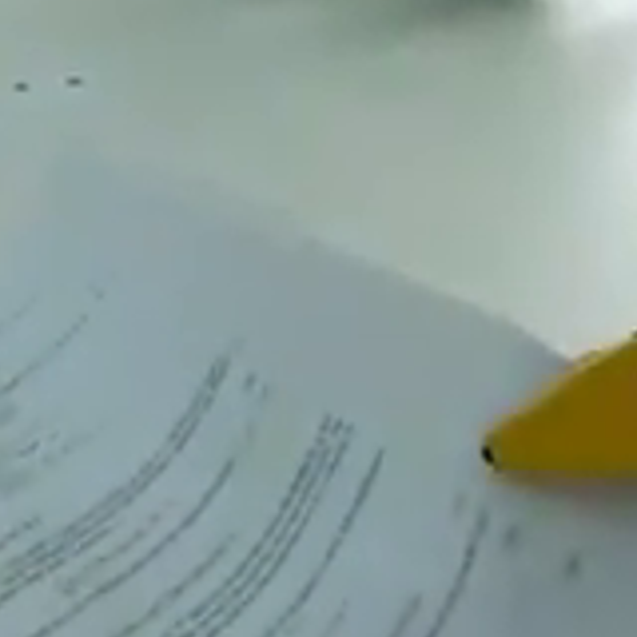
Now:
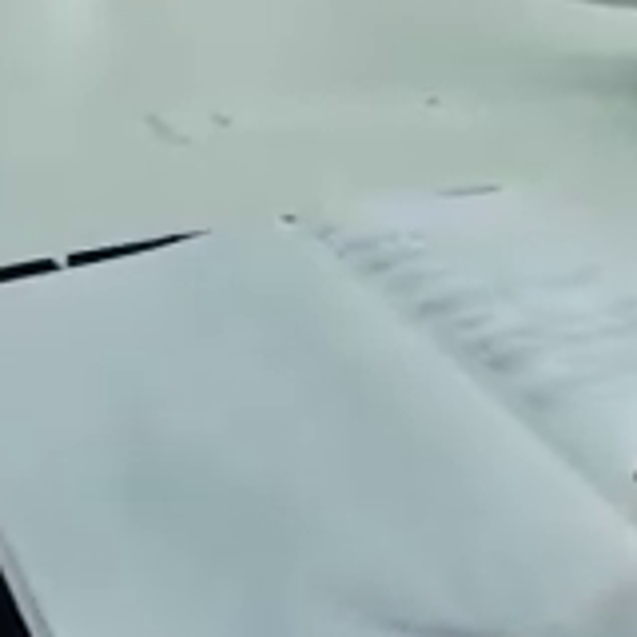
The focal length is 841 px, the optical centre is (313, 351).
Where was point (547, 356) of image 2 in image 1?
[42, 591]
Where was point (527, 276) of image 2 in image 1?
[49, 408]
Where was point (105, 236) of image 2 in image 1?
out of view
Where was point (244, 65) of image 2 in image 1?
out of view
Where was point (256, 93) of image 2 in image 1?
out of view
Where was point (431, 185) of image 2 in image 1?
out of view
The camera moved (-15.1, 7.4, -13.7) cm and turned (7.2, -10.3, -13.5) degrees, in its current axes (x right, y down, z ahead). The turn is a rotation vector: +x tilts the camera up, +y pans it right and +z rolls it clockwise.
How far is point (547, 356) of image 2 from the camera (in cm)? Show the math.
In image 1: (42, 591)
Lens distortion: too large to triangulate
Estimated depth ≈ 34.9 cm
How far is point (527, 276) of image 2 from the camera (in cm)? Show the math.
In image 1: (49, 408)
Lens distortion: too large to triangulate
Estimated depth ≈ 40.9 cm
